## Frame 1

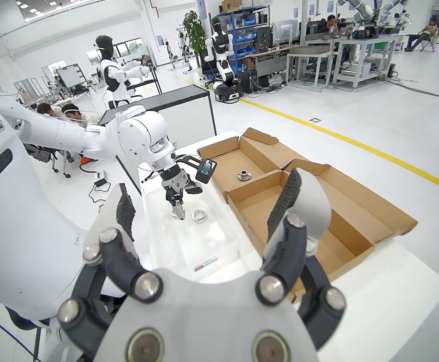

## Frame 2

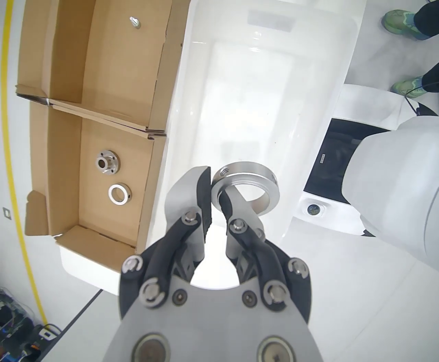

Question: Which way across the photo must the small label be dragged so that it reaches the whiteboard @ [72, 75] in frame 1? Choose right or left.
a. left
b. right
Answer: a.

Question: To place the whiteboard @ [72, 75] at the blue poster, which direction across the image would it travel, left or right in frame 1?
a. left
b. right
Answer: b.

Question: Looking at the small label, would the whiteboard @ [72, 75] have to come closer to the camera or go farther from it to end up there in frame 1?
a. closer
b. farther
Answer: a.

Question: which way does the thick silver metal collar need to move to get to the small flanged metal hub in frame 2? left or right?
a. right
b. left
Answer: b.

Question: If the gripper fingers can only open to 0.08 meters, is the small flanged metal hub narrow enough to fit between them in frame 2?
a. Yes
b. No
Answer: a.

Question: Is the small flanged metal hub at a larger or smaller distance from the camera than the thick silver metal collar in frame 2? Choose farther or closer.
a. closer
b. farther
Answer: b.

